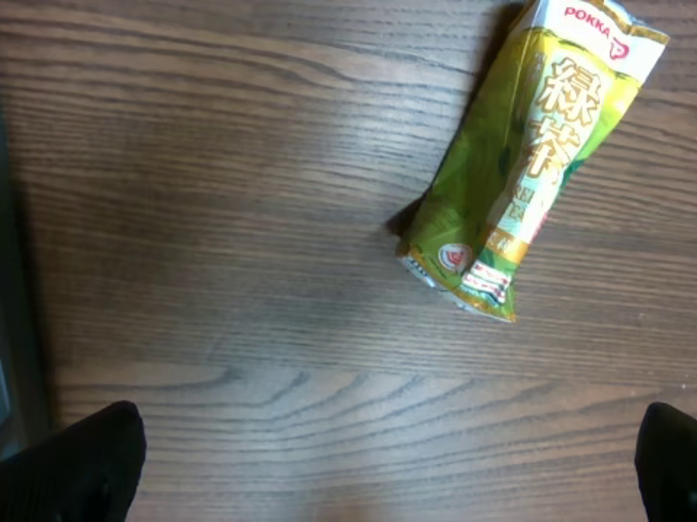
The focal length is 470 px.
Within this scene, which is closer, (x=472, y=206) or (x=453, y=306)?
(x=472, y=206)

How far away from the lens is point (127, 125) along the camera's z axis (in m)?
0.218

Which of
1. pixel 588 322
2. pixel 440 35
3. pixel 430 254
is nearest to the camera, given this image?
pixel 430 254

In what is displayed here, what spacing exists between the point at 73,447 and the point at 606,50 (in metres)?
0.198

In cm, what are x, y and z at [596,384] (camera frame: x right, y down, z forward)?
(14.5, 7.3, 26.6)

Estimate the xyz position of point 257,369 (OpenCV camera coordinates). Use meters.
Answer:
(-0.048, 0.057, 0.254)

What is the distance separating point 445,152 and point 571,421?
17.8 centimetres

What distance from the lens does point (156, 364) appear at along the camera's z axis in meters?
0.251

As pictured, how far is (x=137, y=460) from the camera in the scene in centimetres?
9.7

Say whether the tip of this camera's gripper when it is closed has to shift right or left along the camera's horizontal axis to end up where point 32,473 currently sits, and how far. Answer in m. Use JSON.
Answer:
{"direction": "left", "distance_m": 0.051}

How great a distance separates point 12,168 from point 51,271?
5.0 cm

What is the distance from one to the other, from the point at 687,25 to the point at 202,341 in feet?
0.933

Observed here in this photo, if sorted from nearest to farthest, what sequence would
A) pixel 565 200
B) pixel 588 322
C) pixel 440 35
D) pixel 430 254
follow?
pixel 430 254, pixel 440 35, pixel 565 200, pixel 588 322

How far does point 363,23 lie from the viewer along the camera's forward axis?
208 mm

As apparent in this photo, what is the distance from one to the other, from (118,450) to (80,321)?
0.178 metres

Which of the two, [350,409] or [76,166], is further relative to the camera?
[350,409]

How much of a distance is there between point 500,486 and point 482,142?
8.30 inches

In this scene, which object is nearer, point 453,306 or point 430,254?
point 430,254

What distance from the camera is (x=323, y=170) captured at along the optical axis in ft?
0.741

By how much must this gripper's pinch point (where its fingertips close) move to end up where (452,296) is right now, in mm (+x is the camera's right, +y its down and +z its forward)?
(36, -20, 95)

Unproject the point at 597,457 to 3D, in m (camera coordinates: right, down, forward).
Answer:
(0.155, 0.122, 0.280)

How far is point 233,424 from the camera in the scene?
26.3 centimetres

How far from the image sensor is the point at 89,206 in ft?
0.747

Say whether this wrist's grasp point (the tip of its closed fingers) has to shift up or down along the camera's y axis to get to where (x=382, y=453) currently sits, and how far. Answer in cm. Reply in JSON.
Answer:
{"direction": "down", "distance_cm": 7.8}

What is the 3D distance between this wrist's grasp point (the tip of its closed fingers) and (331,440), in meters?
0.187

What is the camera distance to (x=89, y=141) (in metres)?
0.220

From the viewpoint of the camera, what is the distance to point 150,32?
20.7 centimetres
